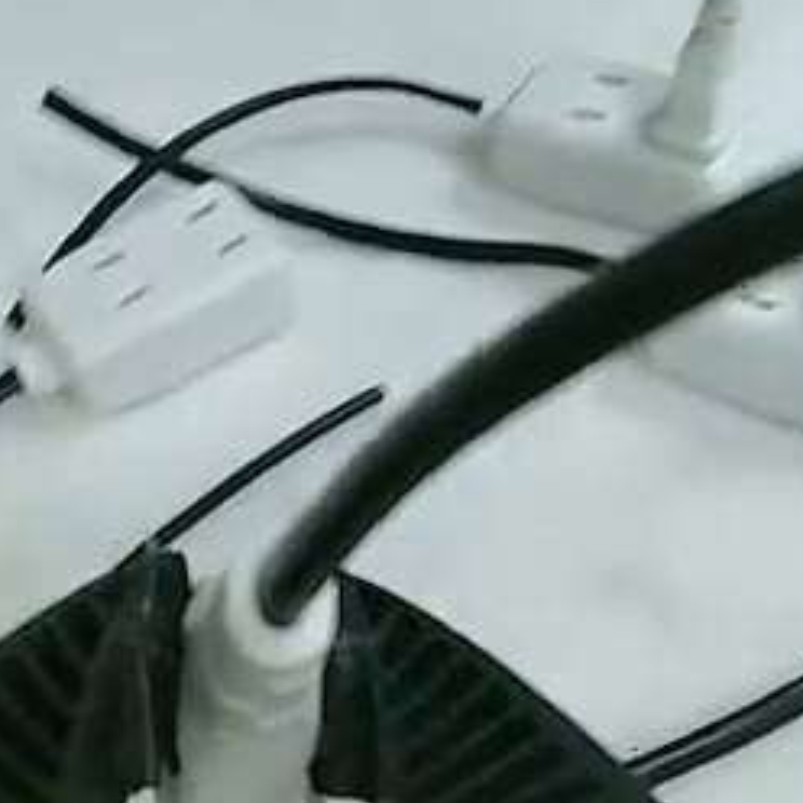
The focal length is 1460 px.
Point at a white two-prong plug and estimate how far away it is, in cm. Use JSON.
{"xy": [241, 743], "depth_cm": 12.4}
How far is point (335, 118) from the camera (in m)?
0.349
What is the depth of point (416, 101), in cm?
35.0
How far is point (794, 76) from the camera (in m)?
0.339
